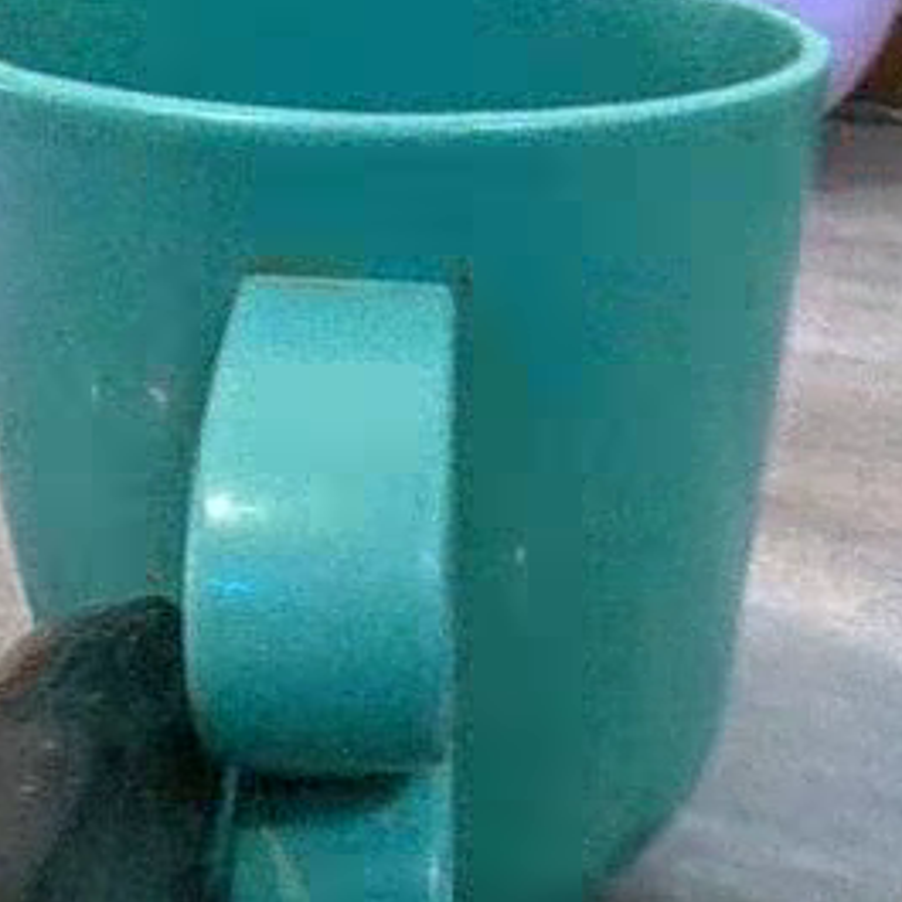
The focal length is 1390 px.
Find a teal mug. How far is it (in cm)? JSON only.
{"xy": [372, 263], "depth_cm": 9.4}
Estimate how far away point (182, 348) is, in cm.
9.9
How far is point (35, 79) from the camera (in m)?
0.095
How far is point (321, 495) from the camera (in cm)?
7.9
